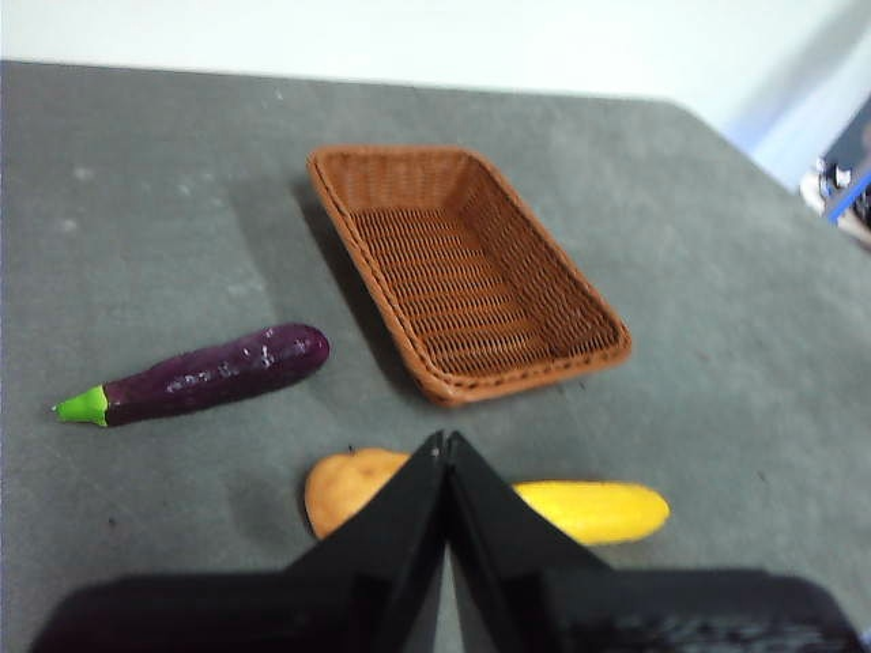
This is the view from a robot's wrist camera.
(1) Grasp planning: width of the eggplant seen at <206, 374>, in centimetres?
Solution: About 3.9 cm.
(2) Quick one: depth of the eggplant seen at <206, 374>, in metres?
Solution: About 0.396 m.
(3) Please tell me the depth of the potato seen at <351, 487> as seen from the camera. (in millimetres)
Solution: About 350 mm.
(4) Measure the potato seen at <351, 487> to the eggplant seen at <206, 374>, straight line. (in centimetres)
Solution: About 12.6 cm.
